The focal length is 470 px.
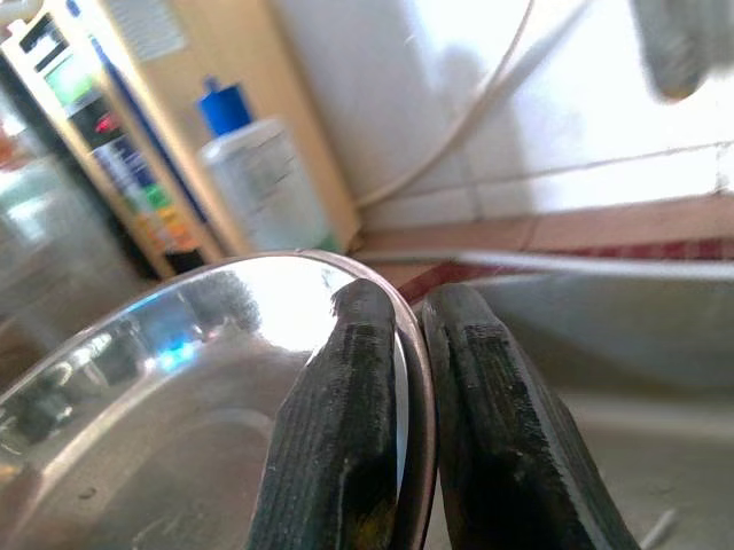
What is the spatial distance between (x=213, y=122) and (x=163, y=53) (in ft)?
0.198

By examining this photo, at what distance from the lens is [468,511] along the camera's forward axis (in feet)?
0.207

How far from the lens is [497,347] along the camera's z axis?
70mm

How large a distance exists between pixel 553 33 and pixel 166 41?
27.3 centimetres

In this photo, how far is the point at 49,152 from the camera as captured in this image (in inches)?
14.56

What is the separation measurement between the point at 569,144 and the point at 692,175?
91 mm

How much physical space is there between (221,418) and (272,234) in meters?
0.168

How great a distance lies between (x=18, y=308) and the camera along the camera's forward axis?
33.8 cm

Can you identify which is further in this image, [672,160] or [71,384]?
[672,160]

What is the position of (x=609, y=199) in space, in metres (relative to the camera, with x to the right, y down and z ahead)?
(0.203, -0.058, 0.382)

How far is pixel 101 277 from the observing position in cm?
34.9

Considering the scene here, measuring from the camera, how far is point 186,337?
188 millimetres

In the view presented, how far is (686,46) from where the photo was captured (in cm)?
24.8

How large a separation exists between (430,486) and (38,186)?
14.15 inches

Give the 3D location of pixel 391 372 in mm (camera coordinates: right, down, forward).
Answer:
(4, 16, 69)

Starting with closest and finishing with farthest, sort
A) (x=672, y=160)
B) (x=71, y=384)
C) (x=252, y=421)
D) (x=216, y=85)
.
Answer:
(x=252, y=421)
(x=71, y=384)
(x=216, y=85)
(x=672, y=160)

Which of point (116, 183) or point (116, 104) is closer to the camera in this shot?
point (116, 104)

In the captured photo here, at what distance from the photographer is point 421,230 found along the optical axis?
0.477m

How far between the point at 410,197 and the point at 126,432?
0.352 meters

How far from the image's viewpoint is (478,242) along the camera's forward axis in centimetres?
41.7

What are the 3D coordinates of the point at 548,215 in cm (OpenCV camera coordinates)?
(16.2, -4.7, 40.8)

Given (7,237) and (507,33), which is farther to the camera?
(507,33)

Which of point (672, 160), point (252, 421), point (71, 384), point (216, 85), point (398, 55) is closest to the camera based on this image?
point (252, 421)
